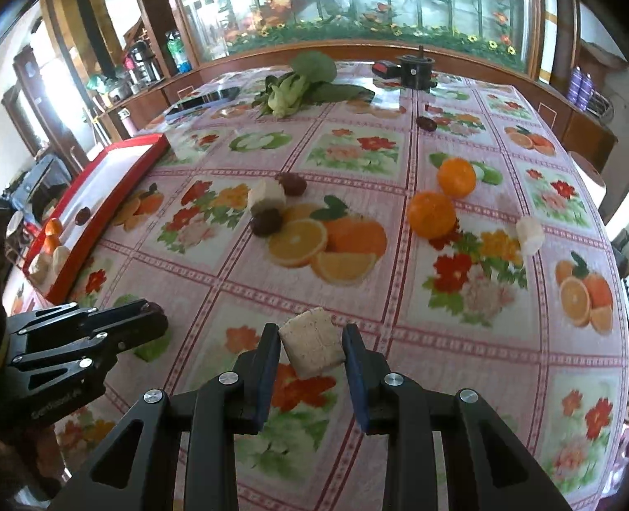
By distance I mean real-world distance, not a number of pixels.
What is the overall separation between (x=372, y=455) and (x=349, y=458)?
13mm

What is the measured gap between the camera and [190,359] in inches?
5.71

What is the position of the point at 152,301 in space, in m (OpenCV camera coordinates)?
(-0.132, 0.037, 0.175)

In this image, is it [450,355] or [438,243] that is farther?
[438,243]

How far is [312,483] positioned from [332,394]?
56mm

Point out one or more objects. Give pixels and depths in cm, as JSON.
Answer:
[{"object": "pale beige fruit cube", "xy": [312, 345], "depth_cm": 10.2}]

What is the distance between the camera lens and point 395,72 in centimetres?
38.7

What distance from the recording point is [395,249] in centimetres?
17.6

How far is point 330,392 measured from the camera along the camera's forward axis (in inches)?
5.02

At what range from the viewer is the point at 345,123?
0.940ft

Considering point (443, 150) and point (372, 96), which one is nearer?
point (443, 150)

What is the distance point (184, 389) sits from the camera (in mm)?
133

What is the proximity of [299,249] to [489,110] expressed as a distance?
397 mm

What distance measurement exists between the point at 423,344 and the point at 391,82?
0.466 metres

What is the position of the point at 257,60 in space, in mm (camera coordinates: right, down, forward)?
(-280, -1003, 996)

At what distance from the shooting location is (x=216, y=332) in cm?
15.5

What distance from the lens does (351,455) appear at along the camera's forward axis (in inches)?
4.10

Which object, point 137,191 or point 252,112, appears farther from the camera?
point 252,112
